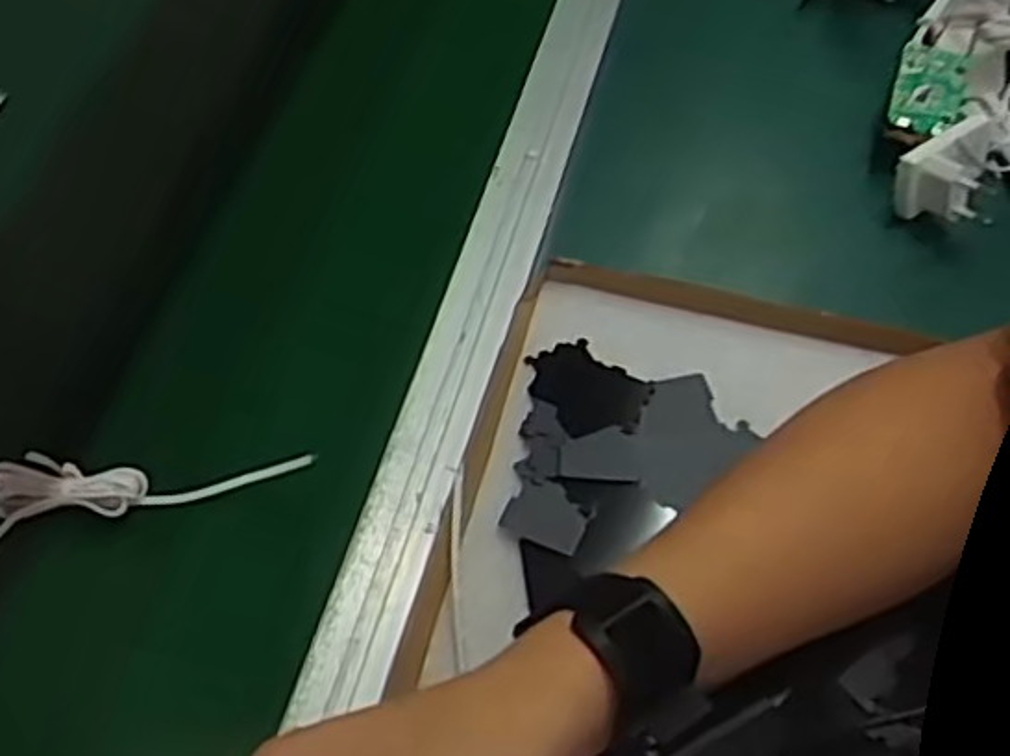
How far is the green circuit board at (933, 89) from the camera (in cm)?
59.6
